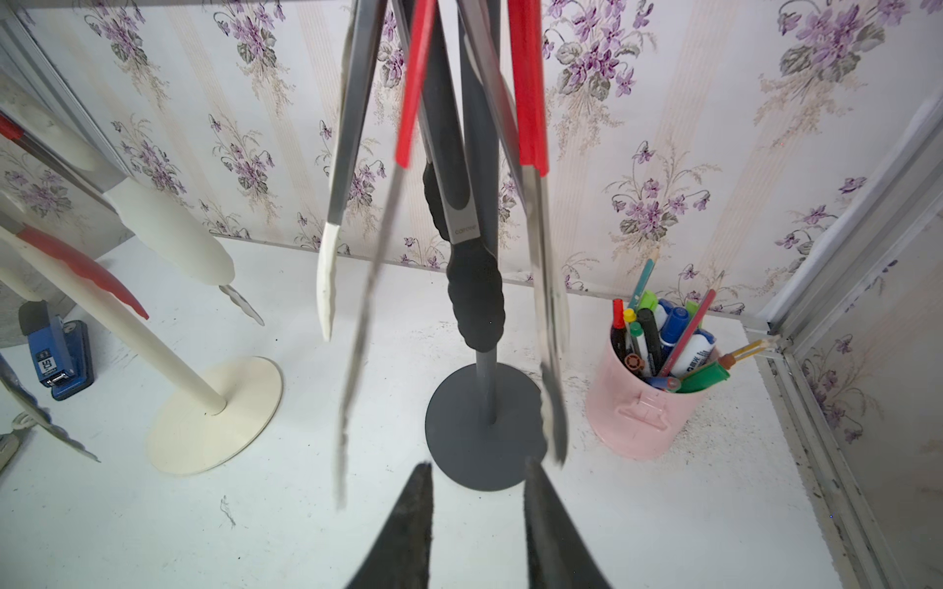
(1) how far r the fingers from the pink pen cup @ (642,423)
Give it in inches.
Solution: Approximately 10.0 inches
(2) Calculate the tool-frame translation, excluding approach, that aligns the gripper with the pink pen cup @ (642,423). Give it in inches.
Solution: Right by 5.8 inches / down by 5.5 inches
